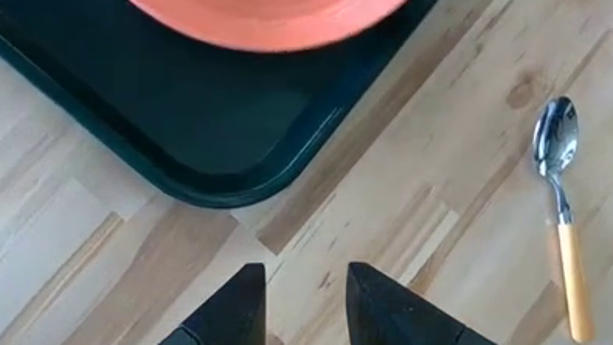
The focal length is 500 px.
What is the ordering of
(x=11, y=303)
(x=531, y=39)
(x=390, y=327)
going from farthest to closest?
(x=531, y=39) > (x=11, y=303) > (x=390, y=327)

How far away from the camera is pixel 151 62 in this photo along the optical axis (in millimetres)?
314

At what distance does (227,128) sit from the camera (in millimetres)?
327

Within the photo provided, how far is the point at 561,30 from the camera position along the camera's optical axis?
421 millimetres

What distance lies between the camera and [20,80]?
290 millimetres

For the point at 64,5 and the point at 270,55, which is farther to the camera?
the point at 270,55

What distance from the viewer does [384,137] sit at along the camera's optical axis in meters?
0.37

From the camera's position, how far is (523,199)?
40.1cm

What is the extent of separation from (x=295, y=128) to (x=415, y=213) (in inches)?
4.28

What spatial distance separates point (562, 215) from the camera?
406mm

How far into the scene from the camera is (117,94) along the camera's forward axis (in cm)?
30.6

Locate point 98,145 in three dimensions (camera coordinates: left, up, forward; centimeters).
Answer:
(12.9, 1.7, 30.2)

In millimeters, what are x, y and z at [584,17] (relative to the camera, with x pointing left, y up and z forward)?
(-223, 124, 429)

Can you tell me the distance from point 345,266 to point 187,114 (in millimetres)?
149

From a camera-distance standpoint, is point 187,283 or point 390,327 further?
point 187,283

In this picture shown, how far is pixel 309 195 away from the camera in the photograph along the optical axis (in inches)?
13.62

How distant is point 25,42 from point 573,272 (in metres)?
0.42

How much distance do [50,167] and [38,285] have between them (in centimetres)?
7.2

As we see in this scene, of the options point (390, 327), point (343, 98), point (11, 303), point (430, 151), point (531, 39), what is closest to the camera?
point (390, 327)

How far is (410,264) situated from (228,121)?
16.5cm

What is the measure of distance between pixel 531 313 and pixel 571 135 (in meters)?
0.14

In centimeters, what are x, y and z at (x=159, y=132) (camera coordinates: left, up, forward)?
(9.3, 2.5, 31.3)
